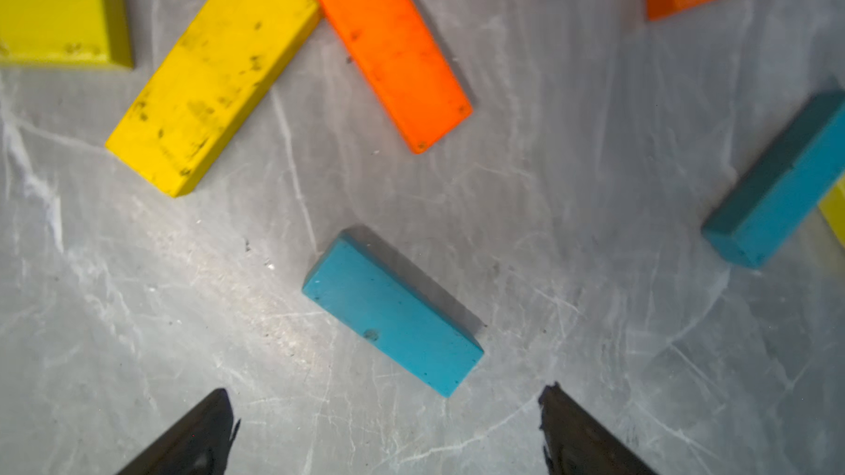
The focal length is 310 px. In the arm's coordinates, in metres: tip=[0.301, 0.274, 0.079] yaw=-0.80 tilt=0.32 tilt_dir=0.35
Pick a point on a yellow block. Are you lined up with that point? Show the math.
Yellow block: pixel (31, 11)
Going straight down, the gripper lands at: (375, 326)
Offset right in the image ≈ -0.118 m
Offset up in the image ≈ 0.116 m
Image right, in the arm's axes = (cos(yaw), sin(yaw)) = (cos(-0.80), sin(-0.80)) = (0.697, -0.717)
Image up, in the arm's axes = (-sin(yaw), cos(yaw)) = (0.717, 0.697)
Move = offset right × image right + offset up × image up = -0.118 × (0.697, -0.717) + 0.116 × (0.717, 0.697) = (0.001, 0.165) m
Goal = tip + move = (0.301, 0.274) + (0.001, 0.165) = (0.302, 0.439) m
Length of the move = √(0.001² + 0.165²) = 0.165 m
Lined up (within 0.02 m)? 0.165 ≥ 0.02, so no
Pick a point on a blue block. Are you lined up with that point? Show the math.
Blue block: pixel (352, 285)
Going straight down, the gripper lands at: (375, 326)
Offset right in the image ≈ -0.011 m
Offset up in the image ≈ 0.019 m
Image right, in the arm's axes = (cos(yaw), sin(yaw)) = (cos(-0.80), sin(-0.80)) = (0.697, -0.717)
Image up, in the arm's axes = (-sin(yaw), cos(yaw)) = (0.717, 0.697)
Move = offset right × image right + offset up × image up = -0.011 × (0.697, -0.717) + 0.019 × (0.717, 0.697) = (0.006, 0.021) m
Goal = tip + move = (0.301, 0.274) + (0.006, 0.021) = (0.307, 0.295) m
Length of the move = √(0.006² + 0.021²) = 0.022 m
Lined up (within 0.02 m)? 0.022 ≥ 0.02, so no
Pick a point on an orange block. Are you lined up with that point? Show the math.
Orange block: pixel (376, 21)
Going straight down, the gripper lands at: (375, 326)
Offset right in the image ≈ 0.000 m
Offset up in the image ≈ 0.120 m
Image right, in the arm's axes = (cos(yaw), sin(yaw)) = (cos(-0.80), sin(-0.80)) = (0.697, -0.717)
Image up, in the arm's axes = (-sin(yaw), cos(yaw)) = (0.717, 0.697)
Move = offset right × image right + offset up × image up = 0.000 × (0.697, -0.717) + 0.120 × (0.717, 0.697) = (0.086, 0.084) m
Goal = tip + move = (0.301, 0.274) + (0.086, 0.084) = (0.387, 0.358) m
Length of the move = √(0.086² + 0.084²) = 0.120 m
Lined up (within 0.02 m)? 0.120 ≥ 0.02, so no
